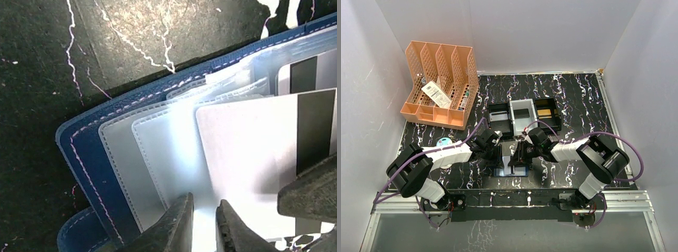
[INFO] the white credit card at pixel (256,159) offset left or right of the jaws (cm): right 2.2
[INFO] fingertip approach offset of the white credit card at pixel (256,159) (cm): 0.9
